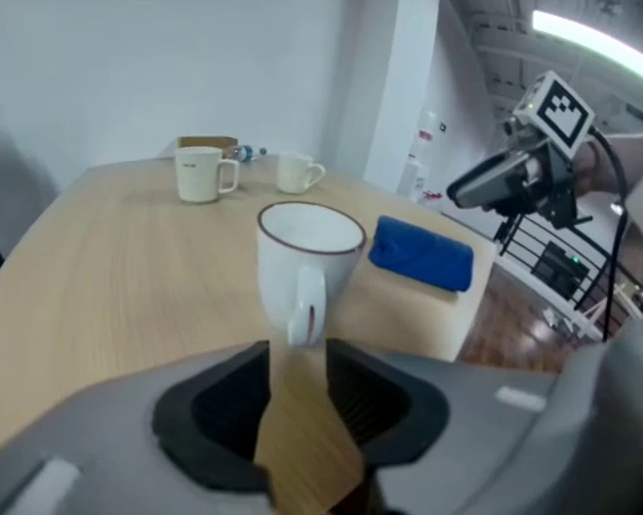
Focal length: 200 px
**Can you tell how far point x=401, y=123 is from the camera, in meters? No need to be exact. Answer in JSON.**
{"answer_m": 1.07}

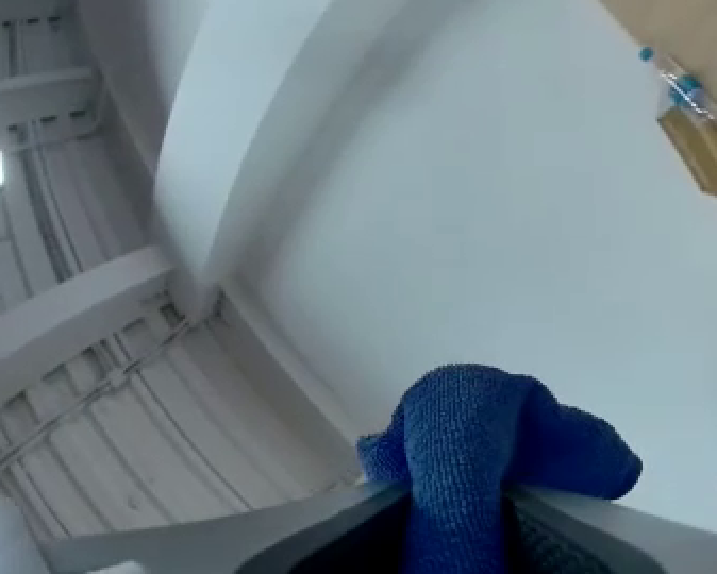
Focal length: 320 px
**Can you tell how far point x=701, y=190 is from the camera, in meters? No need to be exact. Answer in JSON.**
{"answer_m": 0.49}

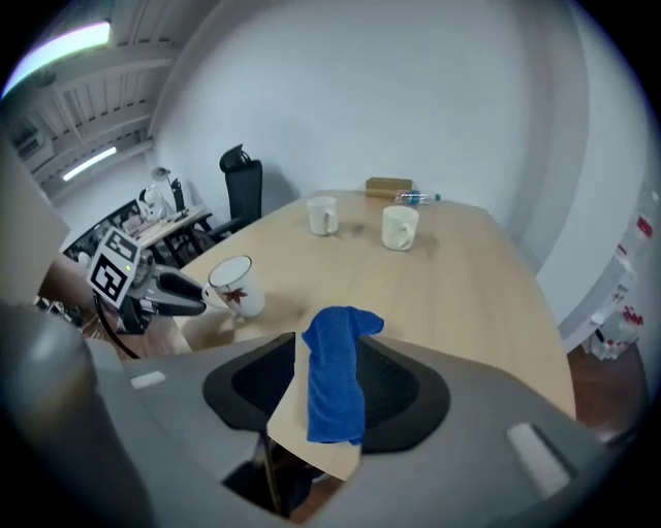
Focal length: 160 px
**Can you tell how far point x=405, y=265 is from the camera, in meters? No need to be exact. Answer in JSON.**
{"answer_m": 0.33}

